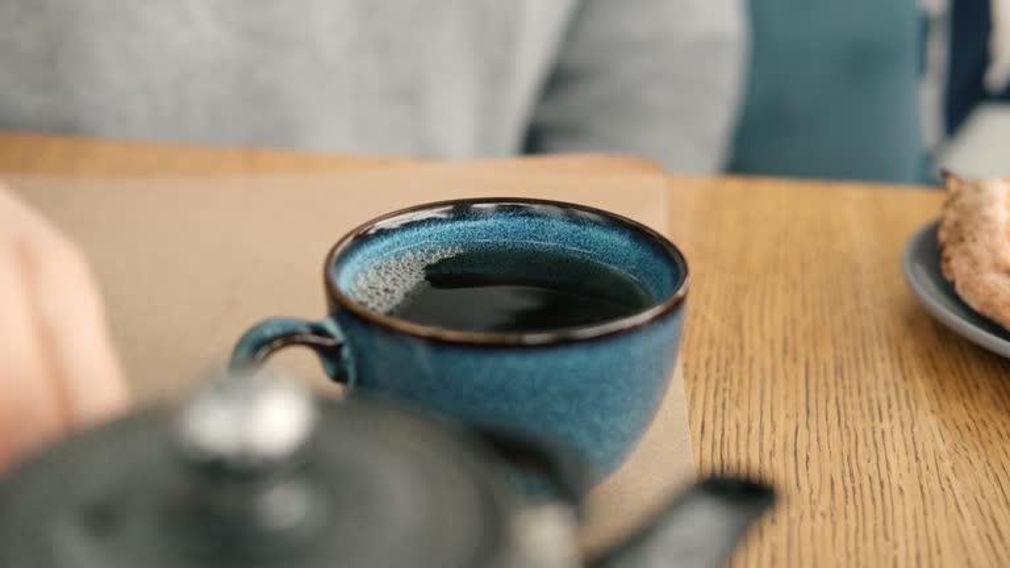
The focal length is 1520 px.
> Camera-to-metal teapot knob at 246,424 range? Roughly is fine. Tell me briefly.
Roughly 11 in.
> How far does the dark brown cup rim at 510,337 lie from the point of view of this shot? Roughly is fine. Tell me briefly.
Roughly 15 in.
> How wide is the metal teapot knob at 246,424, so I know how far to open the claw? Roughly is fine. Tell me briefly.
1 in
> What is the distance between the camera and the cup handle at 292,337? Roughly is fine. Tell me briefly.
16 in.
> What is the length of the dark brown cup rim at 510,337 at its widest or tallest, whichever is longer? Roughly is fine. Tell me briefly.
around 4 in
